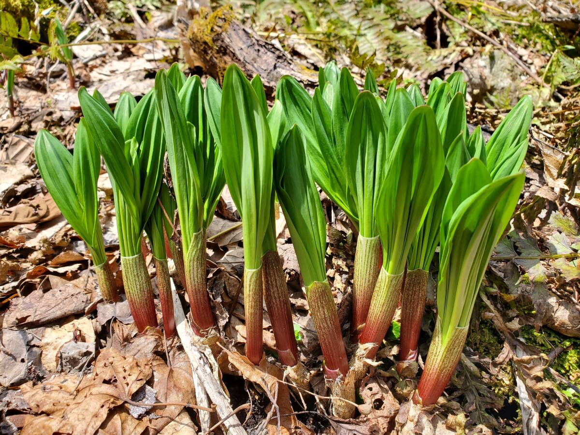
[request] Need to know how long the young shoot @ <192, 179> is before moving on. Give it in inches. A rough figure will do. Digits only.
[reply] 6
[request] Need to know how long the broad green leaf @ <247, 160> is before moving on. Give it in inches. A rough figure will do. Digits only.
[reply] 4
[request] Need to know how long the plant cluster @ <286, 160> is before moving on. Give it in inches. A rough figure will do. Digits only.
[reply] 10
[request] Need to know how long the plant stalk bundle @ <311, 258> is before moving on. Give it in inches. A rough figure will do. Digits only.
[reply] 6
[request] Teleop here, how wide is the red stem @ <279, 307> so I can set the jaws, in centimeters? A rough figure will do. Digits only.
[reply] 1
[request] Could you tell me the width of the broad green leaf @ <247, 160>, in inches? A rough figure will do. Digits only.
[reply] 1
